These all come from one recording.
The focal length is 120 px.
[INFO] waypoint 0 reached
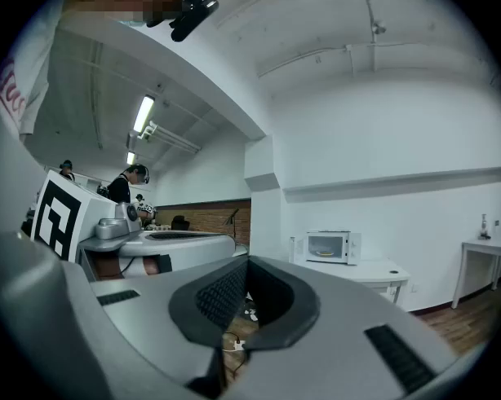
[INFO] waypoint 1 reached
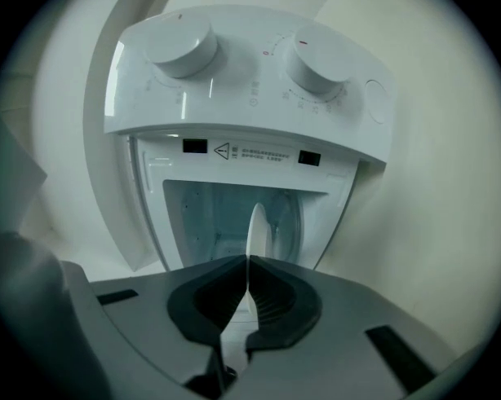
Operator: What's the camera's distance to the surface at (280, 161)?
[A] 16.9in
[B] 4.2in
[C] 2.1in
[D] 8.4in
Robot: [B] 4.2in
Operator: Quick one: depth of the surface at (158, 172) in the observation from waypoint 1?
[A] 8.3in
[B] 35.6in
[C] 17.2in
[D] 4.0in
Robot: [D] 4.0in
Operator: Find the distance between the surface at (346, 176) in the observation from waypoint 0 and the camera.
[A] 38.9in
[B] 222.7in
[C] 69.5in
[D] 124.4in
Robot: [A] 38.9in
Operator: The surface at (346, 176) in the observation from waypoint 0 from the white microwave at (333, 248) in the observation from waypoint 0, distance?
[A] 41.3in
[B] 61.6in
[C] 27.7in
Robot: [C] 27.7in
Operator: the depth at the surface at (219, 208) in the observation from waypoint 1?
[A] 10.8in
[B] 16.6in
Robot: [B] 16.6in
